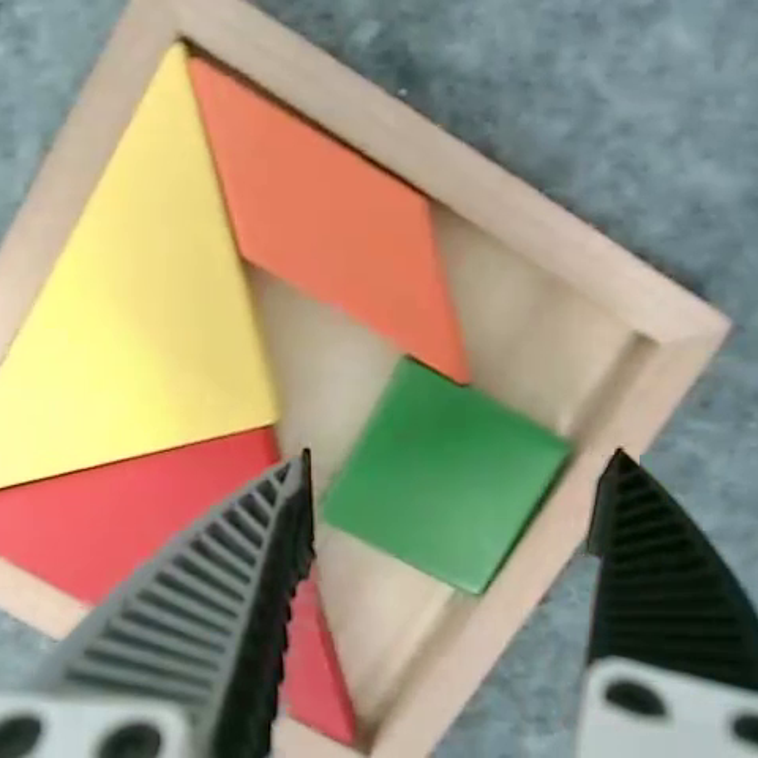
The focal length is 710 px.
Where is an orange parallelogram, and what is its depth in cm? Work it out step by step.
Location: (332, 221)
Endpoints: (292, 284), (365, 160)
Size in the image = √((365 - 292)² + (284 - 160)²) = 144 px
True size ≈ 2.5 cm
Depth = focal length · true size / size in the image = 710 · 2.5 / 144 = 12.3 cm
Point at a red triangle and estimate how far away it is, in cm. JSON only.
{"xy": [89, 512], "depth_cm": 13.8}
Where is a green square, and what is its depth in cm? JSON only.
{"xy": [442, 476], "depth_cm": 13.5}
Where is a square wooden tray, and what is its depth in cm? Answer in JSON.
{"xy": [671, 338], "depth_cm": 13.2}
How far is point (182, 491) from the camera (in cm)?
13.7
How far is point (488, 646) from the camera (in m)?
0.14
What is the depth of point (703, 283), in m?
0.14
